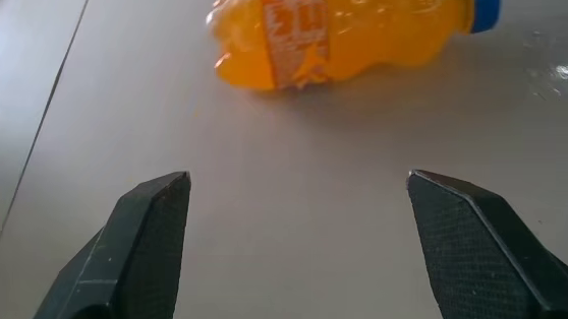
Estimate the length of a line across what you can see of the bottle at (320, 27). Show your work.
Actual size ~ 13.4 cm
Endpoints: (220, 43), (499, 1)
Size in pixels = sqrt((499 - 220)**2 + (43 - 1)**2) = 282 px
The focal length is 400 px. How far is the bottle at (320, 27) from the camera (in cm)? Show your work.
Distance from the camera = focal length * actual size / size in pixels = 400 * 13.4 / 282 = 19.0 cm
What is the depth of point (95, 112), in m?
0.270
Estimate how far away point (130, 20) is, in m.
0.301
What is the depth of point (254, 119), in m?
0.235
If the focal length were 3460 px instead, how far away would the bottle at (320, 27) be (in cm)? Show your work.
Distance from the camera = focal length * actual size / size in pixels = 3460 * 13.4 / 282 = 164.4 cm
